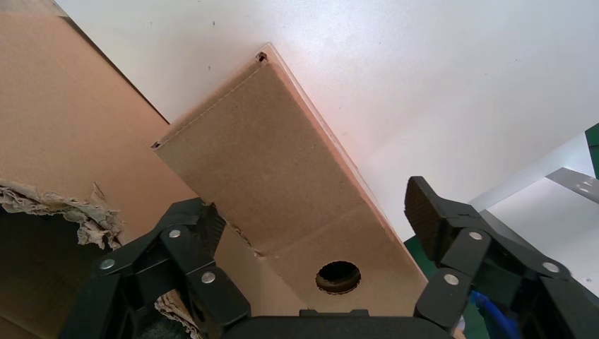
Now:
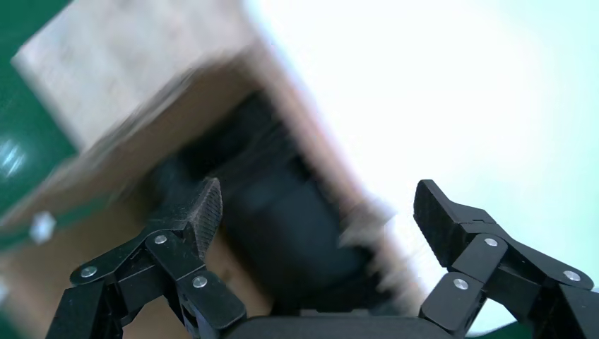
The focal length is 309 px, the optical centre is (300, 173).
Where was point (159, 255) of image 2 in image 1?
on the gripper
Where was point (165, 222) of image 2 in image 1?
on the gripper
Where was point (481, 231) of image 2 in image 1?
on the gripper
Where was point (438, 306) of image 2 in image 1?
on the gripper
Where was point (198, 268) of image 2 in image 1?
on the gripper
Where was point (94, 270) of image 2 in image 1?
on the gripper
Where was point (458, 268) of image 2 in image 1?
on the gripper
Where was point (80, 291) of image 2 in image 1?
on the gripper
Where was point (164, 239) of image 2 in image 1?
on the gripper
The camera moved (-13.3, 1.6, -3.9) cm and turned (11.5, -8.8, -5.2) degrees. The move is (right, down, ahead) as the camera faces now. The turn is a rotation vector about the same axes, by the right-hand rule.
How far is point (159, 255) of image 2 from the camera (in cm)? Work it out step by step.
Match in image 1: it moves with the camera, so can't triangulate
Depth ≈ 9.6 cm
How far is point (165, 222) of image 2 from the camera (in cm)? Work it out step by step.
Match in image 1: it moves with the camera, so can't triangulate
Depth ≈ 11.6 cm
